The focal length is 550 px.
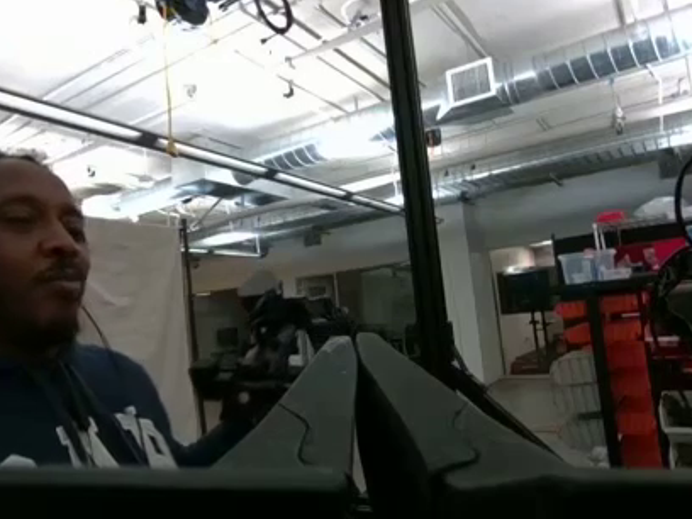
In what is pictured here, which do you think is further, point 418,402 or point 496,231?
point 496,231

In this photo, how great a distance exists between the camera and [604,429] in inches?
113.05

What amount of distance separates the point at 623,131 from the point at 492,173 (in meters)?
1.046

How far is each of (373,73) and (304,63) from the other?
0.515 meters

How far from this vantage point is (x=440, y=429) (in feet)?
0.224

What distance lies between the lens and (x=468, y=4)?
11.000ft

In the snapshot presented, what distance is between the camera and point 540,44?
3.786 meters

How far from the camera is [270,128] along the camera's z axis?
425.8 cm

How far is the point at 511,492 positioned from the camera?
4.7 centimetres

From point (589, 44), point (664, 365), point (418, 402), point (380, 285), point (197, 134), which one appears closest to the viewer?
point (418, 402)

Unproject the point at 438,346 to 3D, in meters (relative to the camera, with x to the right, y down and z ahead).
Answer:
(0.127, 0.123, 0.788)

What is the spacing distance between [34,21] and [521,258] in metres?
4.097

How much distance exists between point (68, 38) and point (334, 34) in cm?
158.9

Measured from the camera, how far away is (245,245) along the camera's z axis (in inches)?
198.80

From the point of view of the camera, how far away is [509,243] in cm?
508.7

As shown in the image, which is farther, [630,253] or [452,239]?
[452,239]

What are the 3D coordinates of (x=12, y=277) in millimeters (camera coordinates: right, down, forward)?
(-367, 20, 574)

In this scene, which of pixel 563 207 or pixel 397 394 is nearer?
pixel 397 394

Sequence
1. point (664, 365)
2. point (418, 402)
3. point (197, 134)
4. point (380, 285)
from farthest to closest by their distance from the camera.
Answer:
point (380, 285) > point (197, 134) > point (664, 365) > point (418, 402)

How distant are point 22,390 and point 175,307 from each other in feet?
8.399

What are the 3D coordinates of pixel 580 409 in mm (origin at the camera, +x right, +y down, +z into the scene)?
(1219, 787, 2994)

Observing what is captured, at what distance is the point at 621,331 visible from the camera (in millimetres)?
2828

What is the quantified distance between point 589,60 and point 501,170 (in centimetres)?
144.1
